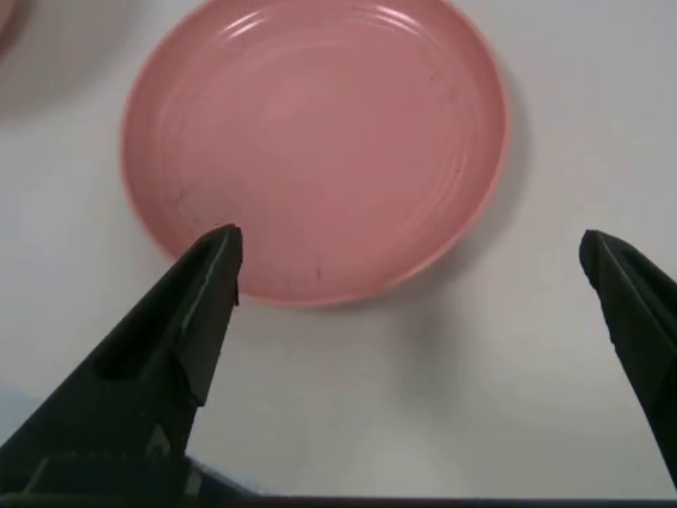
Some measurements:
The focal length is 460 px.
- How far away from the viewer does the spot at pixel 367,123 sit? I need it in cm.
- 24.7 centimetres
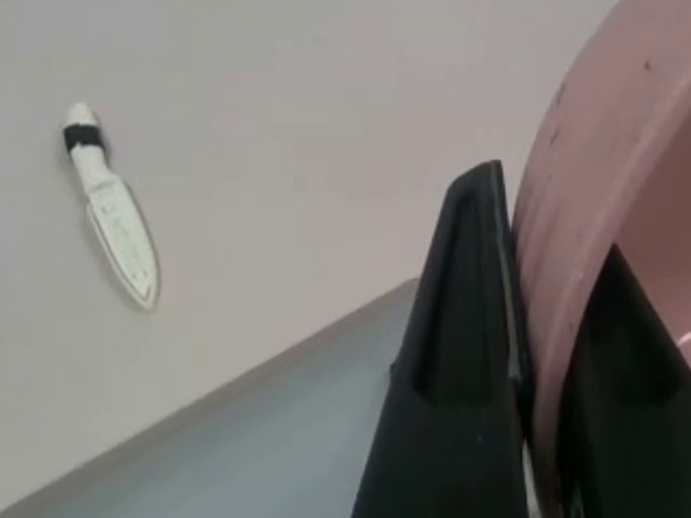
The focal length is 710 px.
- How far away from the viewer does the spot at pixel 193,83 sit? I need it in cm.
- 58.6 centimetres
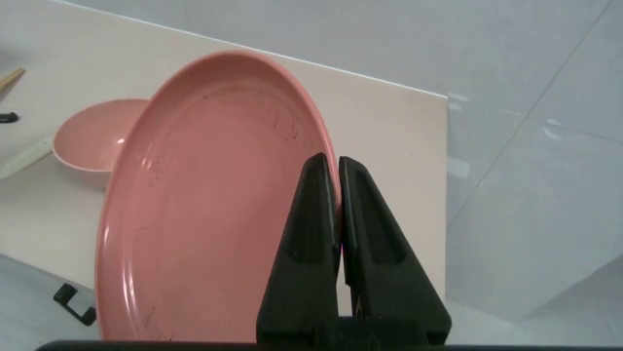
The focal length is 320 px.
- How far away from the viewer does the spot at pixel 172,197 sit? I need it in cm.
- 20.6 centimetres
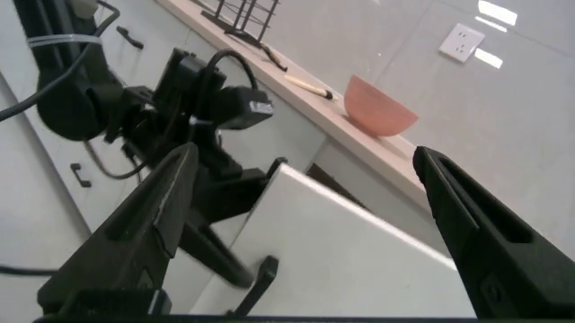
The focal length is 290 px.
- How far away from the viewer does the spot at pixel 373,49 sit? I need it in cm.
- 100.9 centimetres
